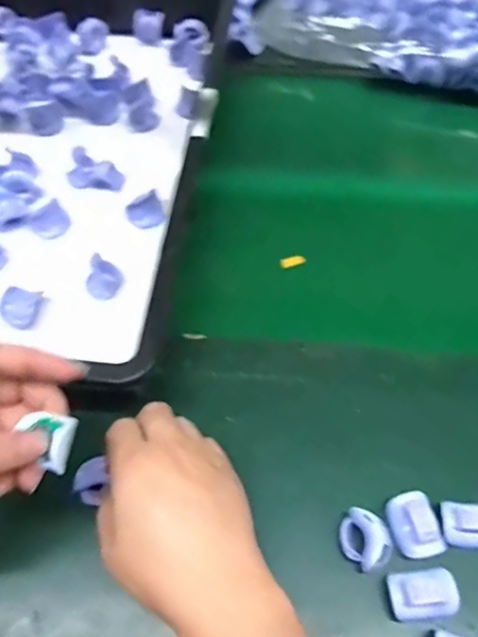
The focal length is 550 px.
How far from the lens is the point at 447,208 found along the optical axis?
74.6 centimetres

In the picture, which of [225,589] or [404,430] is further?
[404,430]

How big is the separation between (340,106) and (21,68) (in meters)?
0.398

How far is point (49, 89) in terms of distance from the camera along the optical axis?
62.2 centimetres

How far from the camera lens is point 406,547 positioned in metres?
0.372

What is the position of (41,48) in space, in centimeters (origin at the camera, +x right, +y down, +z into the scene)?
(-24.8, -33.7, 69.0)

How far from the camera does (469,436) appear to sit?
426 mm

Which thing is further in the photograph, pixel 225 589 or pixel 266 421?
pixel 266 421

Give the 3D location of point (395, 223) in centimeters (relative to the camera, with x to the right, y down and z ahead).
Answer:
(21.5, -12.9, 75.6)

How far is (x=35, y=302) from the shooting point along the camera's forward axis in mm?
468

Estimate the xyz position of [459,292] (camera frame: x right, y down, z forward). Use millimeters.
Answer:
(303, -35, 755)

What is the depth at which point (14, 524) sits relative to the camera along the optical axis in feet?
1.475

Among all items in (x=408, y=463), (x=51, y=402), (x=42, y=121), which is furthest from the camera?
(x=42, y=121)

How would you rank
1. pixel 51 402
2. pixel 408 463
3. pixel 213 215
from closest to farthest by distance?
pixel 51 402
pixel 408 463
pixel 213 215

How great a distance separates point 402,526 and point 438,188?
511mm

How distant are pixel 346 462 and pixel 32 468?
0.796 ft

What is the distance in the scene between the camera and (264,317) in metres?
0.756

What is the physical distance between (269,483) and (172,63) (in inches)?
20.79

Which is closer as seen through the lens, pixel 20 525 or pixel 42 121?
pixel 20 525

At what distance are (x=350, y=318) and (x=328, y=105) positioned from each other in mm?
286

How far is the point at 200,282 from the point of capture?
2.348 ft

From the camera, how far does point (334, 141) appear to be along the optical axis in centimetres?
72.4
